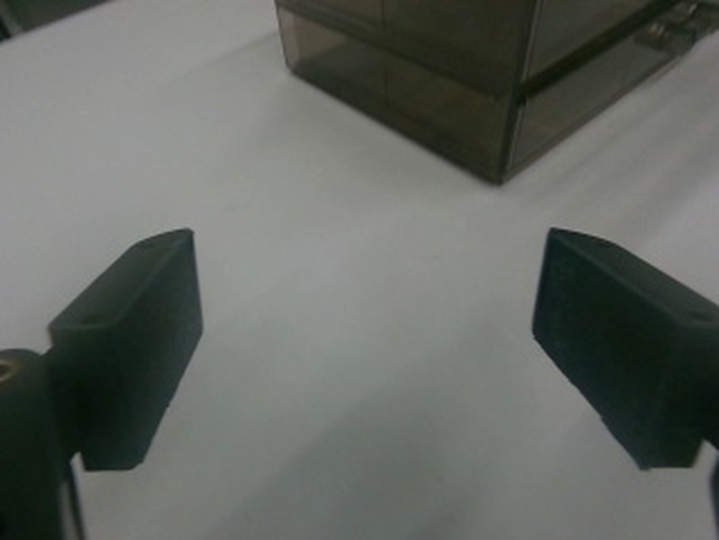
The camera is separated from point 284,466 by 0.122 meters.
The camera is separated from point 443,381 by 0.136 meters.
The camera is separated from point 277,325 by 0.150 meters.
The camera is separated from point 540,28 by 0.141 meters.
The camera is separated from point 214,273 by 0.165 meters.
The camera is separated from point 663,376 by 0.074 meters.
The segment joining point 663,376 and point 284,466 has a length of 0.087 meters.
